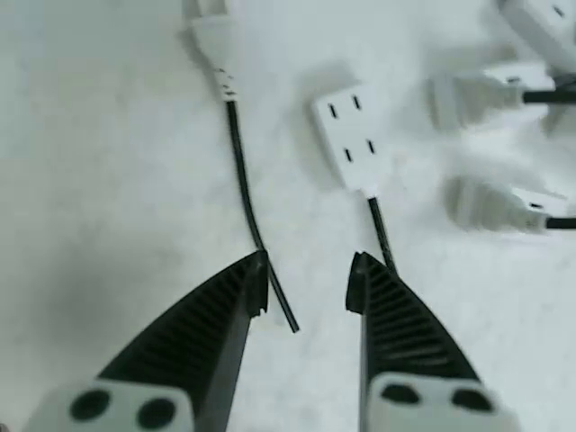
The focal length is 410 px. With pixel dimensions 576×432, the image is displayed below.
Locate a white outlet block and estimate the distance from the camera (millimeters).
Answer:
(351, 135), 202 millimeters

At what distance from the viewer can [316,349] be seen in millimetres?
244

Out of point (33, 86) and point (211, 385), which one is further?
point (33, 86)

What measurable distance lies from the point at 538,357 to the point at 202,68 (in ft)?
0.833

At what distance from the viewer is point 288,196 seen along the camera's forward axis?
0.227m

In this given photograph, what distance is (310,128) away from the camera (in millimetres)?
220

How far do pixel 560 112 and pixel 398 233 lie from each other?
0.106 meters

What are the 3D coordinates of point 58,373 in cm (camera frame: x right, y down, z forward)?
(-13.5, 9.8, 24.6)

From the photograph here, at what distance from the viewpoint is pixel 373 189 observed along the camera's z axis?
0.215 m

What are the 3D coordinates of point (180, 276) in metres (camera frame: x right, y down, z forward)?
(-0.059, 0.038, 0.236)

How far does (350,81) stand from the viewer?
0.217 metres

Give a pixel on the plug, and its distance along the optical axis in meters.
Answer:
(209, 31), 0.212 meters

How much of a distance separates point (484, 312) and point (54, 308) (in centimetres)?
25.0

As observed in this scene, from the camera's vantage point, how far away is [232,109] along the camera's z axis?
0.708ft

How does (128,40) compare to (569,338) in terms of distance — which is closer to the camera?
(128,40)

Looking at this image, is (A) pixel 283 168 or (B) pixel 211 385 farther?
(A) pixel 283 168

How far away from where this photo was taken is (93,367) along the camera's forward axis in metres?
0.247

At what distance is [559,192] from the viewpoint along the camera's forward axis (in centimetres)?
22.5

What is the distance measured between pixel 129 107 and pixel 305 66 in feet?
0.317
